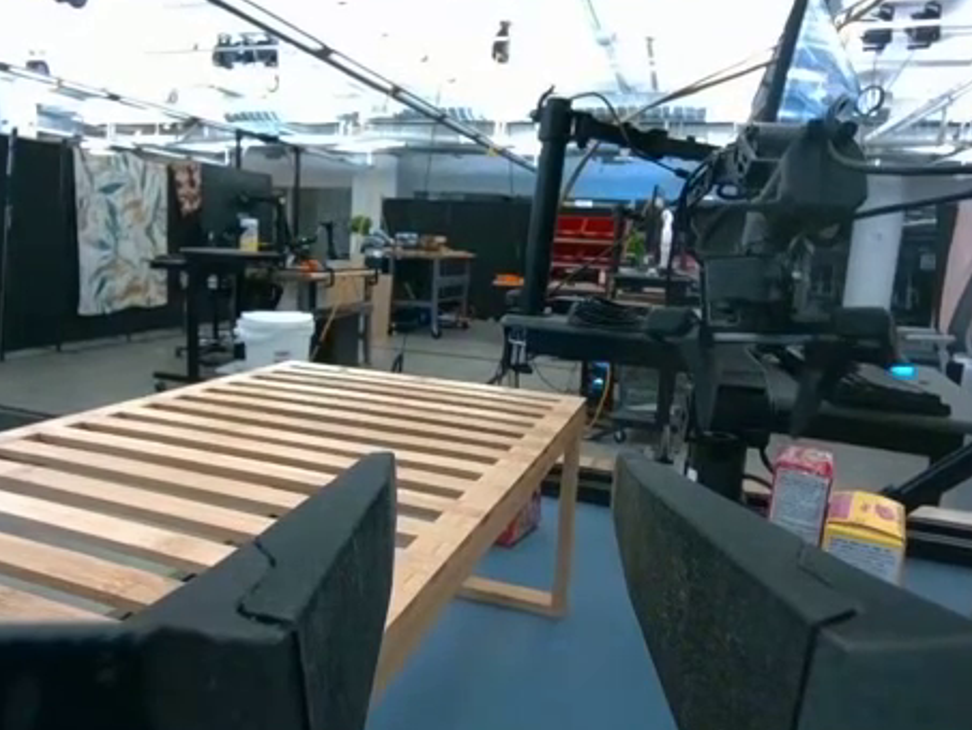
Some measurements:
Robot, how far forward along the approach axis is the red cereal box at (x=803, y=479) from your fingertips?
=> Roughly 24.2 cm ahead of the tips.
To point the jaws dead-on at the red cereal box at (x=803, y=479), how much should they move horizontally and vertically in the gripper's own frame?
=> Move 18.8 cm to the right and 13.8 cm down.
